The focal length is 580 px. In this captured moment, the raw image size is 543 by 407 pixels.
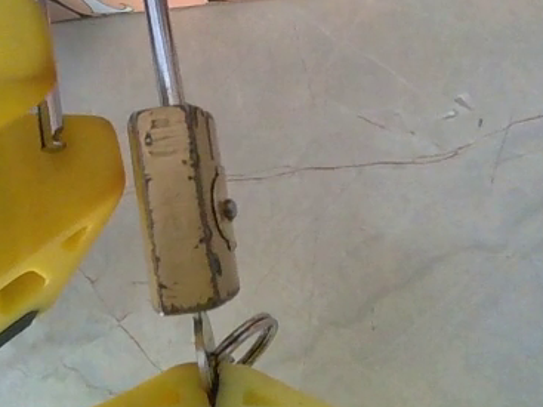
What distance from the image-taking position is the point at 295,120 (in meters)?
0.133

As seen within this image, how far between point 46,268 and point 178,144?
3.6 cm

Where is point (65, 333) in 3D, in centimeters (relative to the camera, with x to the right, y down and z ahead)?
(-5.5, 3.5, 15.1)

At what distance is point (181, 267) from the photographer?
0.075 metres

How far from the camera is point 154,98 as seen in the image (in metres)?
0.158

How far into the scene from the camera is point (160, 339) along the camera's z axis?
0.135m

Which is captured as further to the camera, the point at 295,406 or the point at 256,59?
the point at 256,59

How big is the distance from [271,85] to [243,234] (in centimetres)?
3.7

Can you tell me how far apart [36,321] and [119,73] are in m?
0.076

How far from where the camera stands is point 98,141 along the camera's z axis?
93mm

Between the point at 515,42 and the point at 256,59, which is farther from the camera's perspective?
the point at 256,59

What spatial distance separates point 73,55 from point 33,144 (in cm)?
10.5

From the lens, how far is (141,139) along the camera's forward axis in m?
0.076

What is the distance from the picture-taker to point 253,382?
0.085 meters

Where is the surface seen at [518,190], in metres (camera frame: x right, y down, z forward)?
(0.043, -0.002, 0.106)

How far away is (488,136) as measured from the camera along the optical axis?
0.111 meters

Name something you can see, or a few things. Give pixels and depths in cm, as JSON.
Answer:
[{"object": "pale veined tabletop", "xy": [477, 267], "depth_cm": 10.6}]

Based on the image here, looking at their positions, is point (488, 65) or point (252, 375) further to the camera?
point (488, 65)
